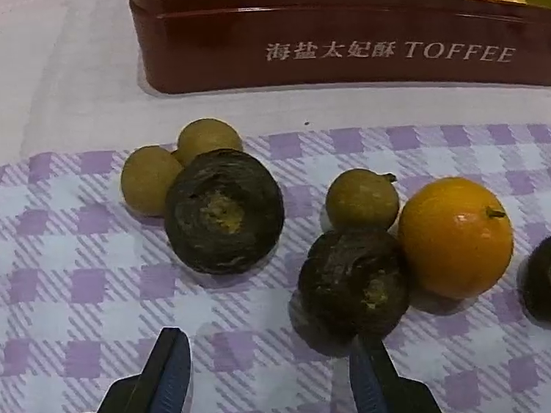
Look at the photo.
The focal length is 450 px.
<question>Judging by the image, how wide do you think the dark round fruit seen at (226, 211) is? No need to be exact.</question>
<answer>Close to 4 cm.</answer>
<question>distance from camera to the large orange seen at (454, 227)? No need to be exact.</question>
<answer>Depth: 13 cm.</answer>
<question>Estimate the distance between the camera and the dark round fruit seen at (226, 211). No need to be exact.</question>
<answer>The camera is 14 cm from the dark round fruit seen at (226, 211).</answer>
